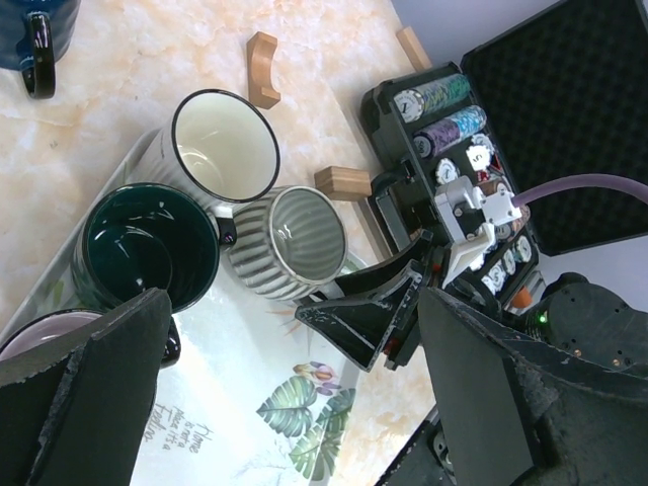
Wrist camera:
To guard the green mug at (147, 243) against a sideways collision with the dark blue mug at (12, 32), on which side of the green mug at (147, 243) should a bumper go, left or right? -> left
Dragging the handle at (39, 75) to the left in the image: away from the centre or toward the centre? -> away from the centre
An instruction says 'move ___ from the green mug at (147, 243) to reach the handle' in the camera's view. Which word would make it wrong, right or left? -> right
Starting a slow upward pan at the bottom of the picture, which would a viewer see before the other: the dark blue mug at (12, 32) or the green mug at (147, 243)? -> the green mug
If this picture were rotated 90 degrees counterclockwise, which of the green mug at (147, 243) or the handle would be further left? -> the handle
From the camera's view, to which side is the gripper displaced from the dark blue mug at (12, 32), left or right? -> right
